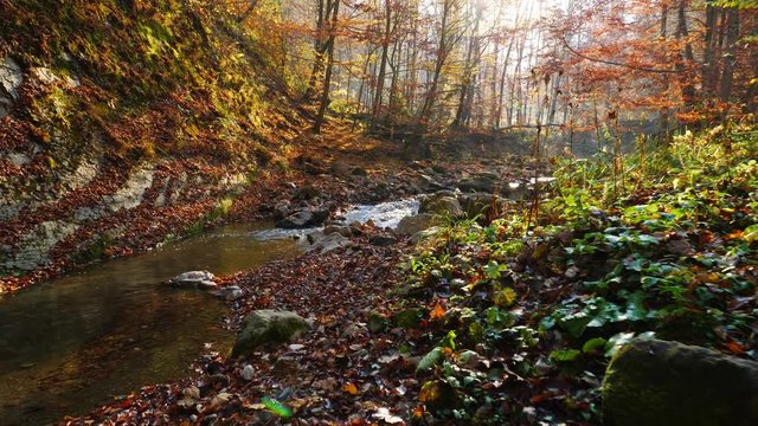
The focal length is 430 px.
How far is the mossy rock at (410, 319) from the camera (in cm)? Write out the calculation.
Edge pixels: (391, 318), (425, 315)
Physical size: about 37.0 cm
Apparent size = sqrt((425 - 391)^2 + (318 - 315)^2) = 34 px
Depth = focal length * physical size / apparent size = 430 * 37.0 / 34 = 467.9 cm
